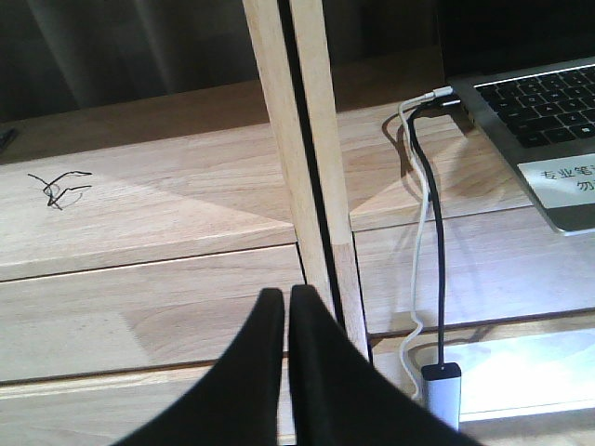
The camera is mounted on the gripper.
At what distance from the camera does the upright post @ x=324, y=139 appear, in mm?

307 millimetres

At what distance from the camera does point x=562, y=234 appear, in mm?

285 millimetres

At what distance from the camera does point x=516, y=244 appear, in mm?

367 millimetres

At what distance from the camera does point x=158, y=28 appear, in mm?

660 millimetres

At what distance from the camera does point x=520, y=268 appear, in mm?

384 millimetres

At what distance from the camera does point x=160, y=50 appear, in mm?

681 millimetres

